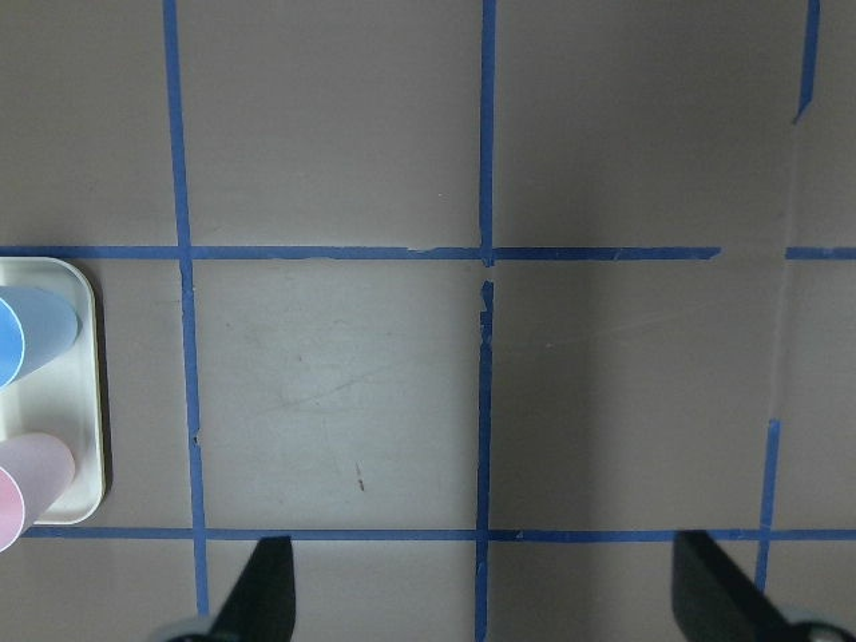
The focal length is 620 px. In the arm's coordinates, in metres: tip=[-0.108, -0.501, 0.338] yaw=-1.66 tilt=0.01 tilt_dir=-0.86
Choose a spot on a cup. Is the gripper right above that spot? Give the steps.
Cup: pixel (36, 464)
Going straight down, the gripper lands at: (448, 347)
Offset right in the picture ≈ -0.313 m
Offset up in the picture ≈ -0.074 m
Picture right, in the arm's axes = (cos(yaw), sin(yaw)) = (cos(-1.66), sin(-1.66)) = (-0.089, -0.996)
Picture up, in the arm's axes = (-sin(yaw), cos(yaw)) = (0.996, -0.089)
Move = offset right × picture right + offset up × picture up = -0.313 × (-0.089, -0.996) + (-0.074) × (0.996, -0.089) = (-0.046, 0.318) m
New position = tip + move = (-0.108, -0.501) + (-0.046, 0.318) = (-0.154, -0.183) m
Length of the move = √((-0.046)² + 0.318²) = 0.321 m
Lined up (within 0.02 m)? 0.321 ≥ 0.02, so no
